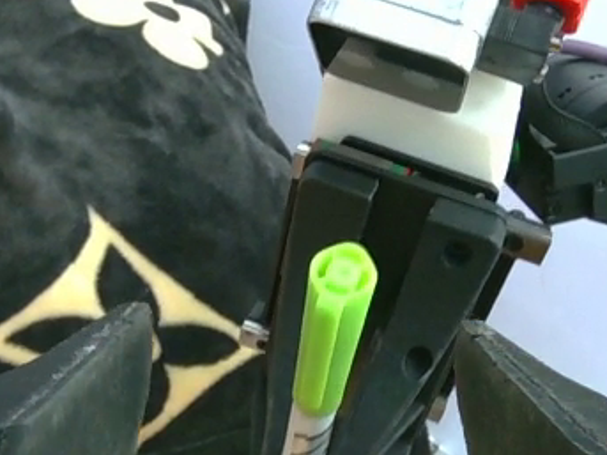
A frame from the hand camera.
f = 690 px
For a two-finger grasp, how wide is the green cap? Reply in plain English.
About 0.011 meters, judging by the image.
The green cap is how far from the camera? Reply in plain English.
0.127 meters, roughly.
